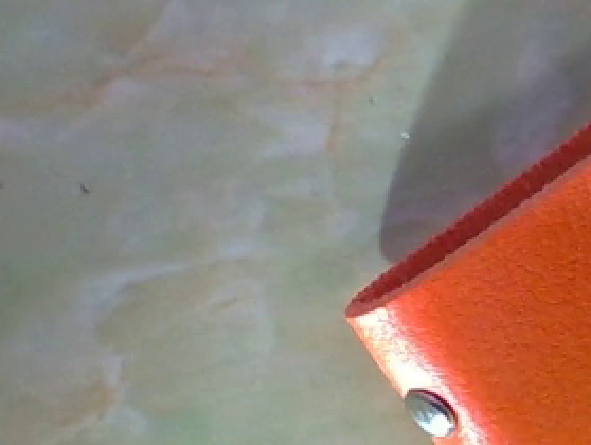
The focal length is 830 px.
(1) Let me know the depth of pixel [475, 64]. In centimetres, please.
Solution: 10.1 cm
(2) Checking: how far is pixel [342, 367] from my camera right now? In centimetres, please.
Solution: 10.4 cm
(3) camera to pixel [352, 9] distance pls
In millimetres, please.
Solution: 99 mm
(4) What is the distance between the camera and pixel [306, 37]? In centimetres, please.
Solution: 9.9 cm
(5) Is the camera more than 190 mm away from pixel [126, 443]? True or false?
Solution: false
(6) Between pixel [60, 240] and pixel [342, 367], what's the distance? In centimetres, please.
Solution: 3.8 cm
